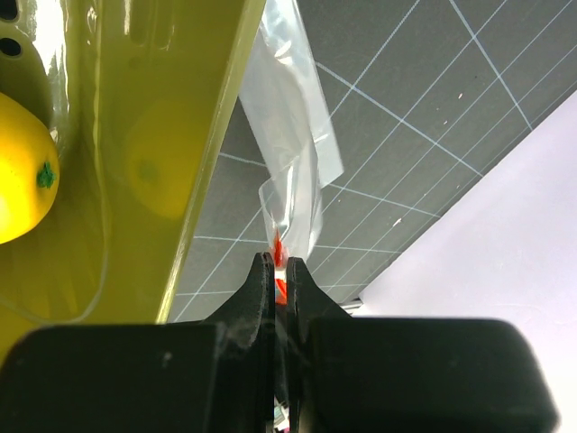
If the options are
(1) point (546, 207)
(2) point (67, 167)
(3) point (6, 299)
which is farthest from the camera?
(1) point (546, 207)

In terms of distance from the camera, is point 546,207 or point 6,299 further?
point 546,207

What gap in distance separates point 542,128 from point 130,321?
2.372 feet

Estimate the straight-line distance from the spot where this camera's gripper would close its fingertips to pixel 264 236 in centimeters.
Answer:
30.5

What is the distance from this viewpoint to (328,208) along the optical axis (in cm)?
47.8

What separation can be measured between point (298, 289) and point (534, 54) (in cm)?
51.3

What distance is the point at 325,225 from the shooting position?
19.98 inches

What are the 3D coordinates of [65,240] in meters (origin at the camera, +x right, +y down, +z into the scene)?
(-0.129, 0.013, 0.202)

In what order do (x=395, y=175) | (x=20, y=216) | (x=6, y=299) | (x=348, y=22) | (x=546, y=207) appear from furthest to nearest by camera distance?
(x=546, y=207) → (x=395, y=175) → (x=348, y=22) → (x=6, y=299) → (x=20, y=216)

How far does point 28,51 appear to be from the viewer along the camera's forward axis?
0.180 meters

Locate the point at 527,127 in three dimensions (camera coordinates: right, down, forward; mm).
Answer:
(406, -155, 597)

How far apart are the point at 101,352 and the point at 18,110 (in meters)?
0.179

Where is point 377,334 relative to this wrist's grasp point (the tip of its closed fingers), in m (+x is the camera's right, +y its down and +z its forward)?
(0.012, -0.007, -0.116)

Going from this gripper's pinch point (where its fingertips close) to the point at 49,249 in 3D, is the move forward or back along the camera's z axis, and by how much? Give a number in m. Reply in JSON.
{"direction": "forward", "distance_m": 0.053}

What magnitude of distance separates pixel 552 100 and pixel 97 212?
2.205 feet

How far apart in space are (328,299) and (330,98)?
27.5cm

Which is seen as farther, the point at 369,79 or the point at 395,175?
the point at 395,175

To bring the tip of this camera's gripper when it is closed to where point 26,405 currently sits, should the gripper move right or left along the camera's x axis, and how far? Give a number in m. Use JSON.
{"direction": "left", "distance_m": 0.019}

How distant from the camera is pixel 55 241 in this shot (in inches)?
8.01

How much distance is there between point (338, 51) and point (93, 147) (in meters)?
0.209

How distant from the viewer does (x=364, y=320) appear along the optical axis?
0.034 meters

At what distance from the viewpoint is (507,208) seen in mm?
685

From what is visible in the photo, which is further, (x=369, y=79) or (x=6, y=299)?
(x=369, y=79)

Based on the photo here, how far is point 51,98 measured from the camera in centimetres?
19.8

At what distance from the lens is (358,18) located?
284 millimetres

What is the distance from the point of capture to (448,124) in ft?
1.532

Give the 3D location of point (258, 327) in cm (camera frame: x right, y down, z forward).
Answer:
(-0.7, 2.3, 7.6)
